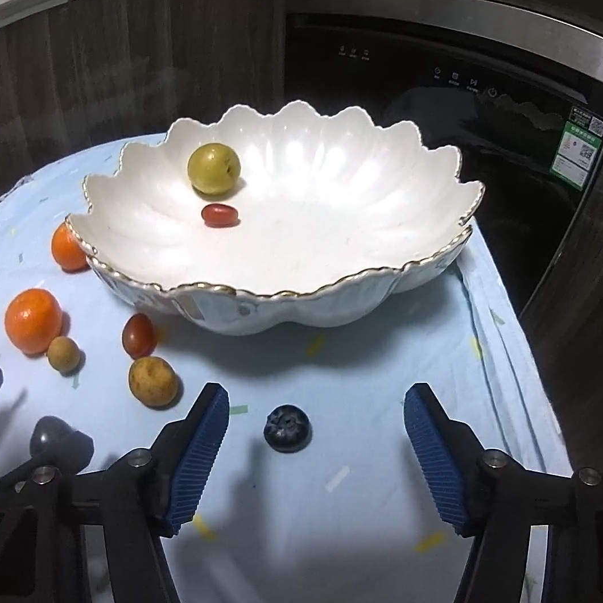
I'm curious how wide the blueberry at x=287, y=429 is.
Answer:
2.2cm.
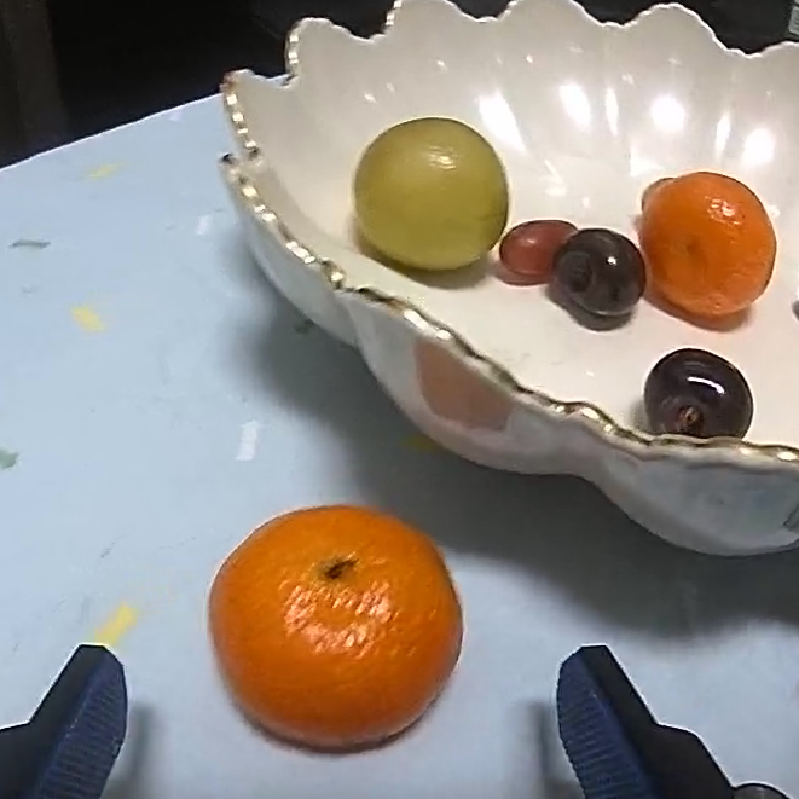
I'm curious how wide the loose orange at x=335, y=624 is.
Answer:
4.5cm.
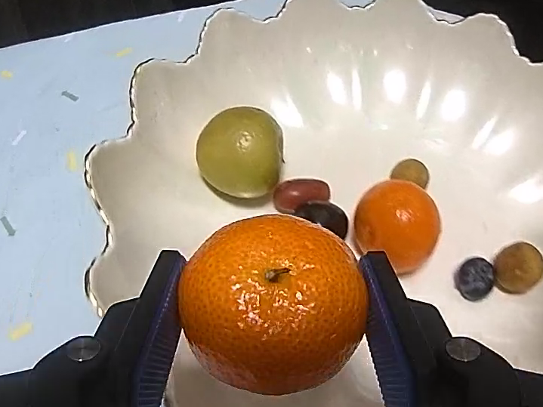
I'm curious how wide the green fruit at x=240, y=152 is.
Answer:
4.4cm.
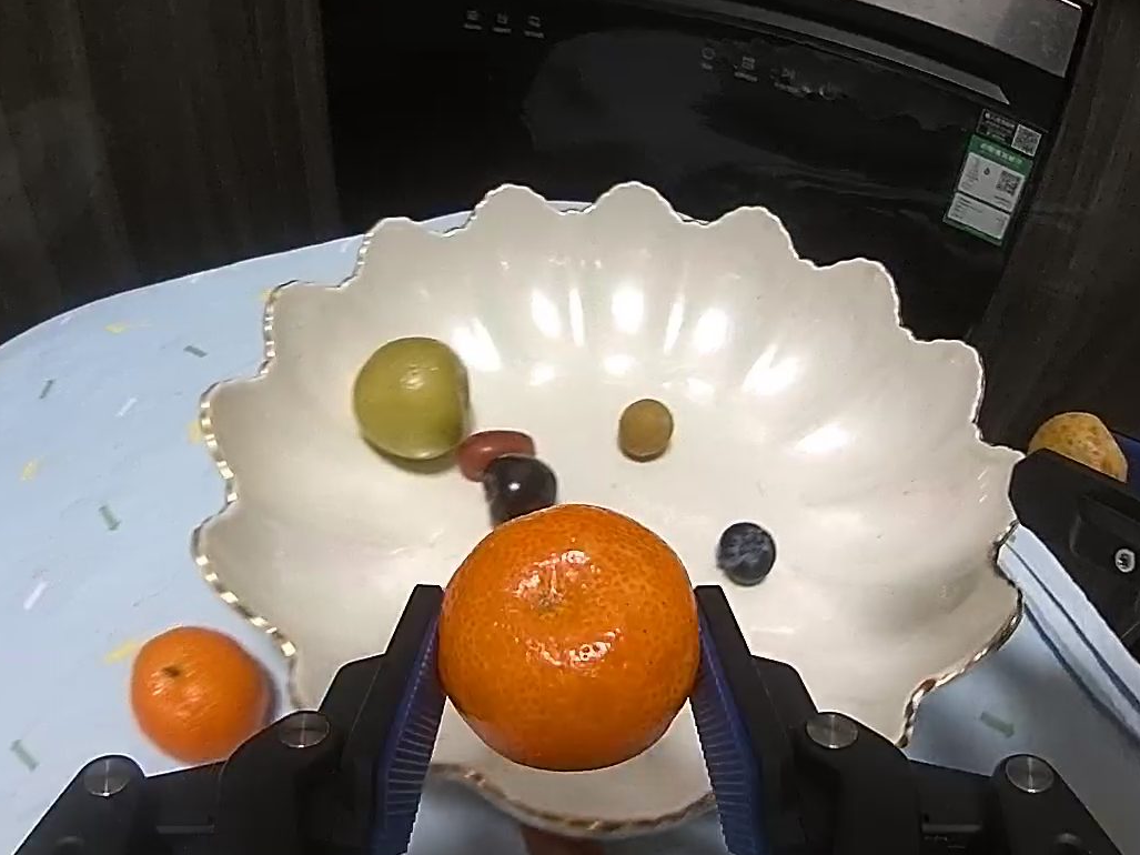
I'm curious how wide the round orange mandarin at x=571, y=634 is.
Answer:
4.1cm.
